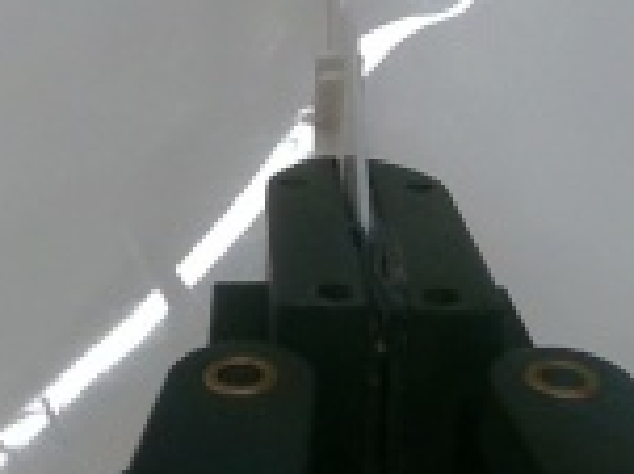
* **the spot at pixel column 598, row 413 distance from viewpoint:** 7.6 centimetres
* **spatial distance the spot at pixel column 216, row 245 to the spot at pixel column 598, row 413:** 11.0 centimetres
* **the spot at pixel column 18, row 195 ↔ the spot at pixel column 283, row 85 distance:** 5.8 centimetres
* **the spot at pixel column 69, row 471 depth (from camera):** 16.4 centimetres
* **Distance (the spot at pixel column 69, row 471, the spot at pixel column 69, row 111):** 7.2 centimetres
